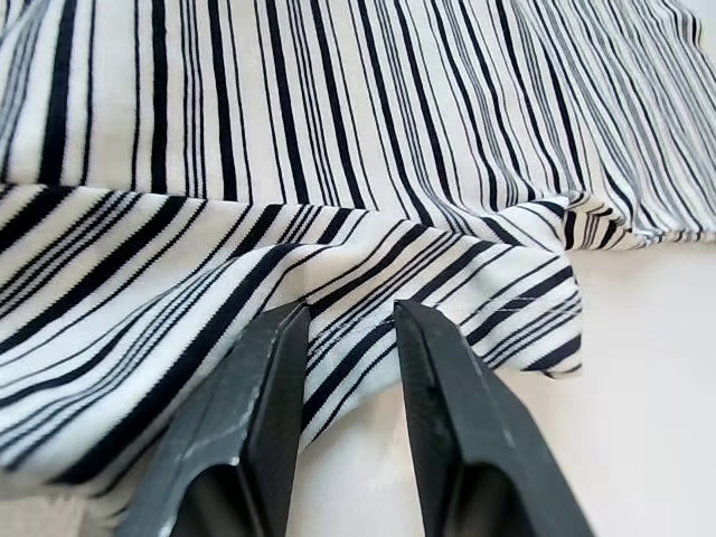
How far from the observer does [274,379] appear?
0.213 ft

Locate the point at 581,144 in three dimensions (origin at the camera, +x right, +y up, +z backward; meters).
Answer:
(0.109, 0.069, -0.164)

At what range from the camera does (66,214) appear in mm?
80

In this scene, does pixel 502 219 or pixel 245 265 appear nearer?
pixel 245 265

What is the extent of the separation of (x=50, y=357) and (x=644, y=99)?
0.968 feet

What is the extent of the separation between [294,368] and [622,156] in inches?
7.74

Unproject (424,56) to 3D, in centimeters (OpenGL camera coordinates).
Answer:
(3.0, 10.1, -14.9)

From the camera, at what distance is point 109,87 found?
0.300 ft

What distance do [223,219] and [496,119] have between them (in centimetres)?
12.8

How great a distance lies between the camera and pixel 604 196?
15.8 cm

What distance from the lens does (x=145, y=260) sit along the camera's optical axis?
88mm

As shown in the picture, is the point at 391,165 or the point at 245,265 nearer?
the point at 245,265

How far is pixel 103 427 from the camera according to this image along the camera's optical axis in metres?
0.06

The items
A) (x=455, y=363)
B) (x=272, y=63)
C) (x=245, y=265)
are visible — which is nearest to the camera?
(x=455, y=363)

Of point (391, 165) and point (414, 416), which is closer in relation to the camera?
point (414, 416)

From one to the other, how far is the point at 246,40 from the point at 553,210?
0.13 metres

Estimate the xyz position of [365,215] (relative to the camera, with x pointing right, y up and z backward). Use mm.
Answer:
(3, 25, -115)

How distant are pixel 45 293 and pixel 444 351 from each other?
90 millimetres

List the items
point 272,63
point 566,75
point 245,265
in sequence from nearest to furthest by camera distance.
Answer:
1. point 245,265
2. point 272,63
3. point 566,75

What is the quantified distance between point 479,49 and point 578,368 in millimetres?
148

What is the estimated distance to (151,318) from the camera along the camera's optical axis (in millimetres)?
80

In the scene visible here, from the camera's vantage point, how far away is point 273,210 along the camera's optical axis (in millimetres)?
105

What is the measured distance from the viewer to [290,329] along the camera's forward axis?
0.261ft
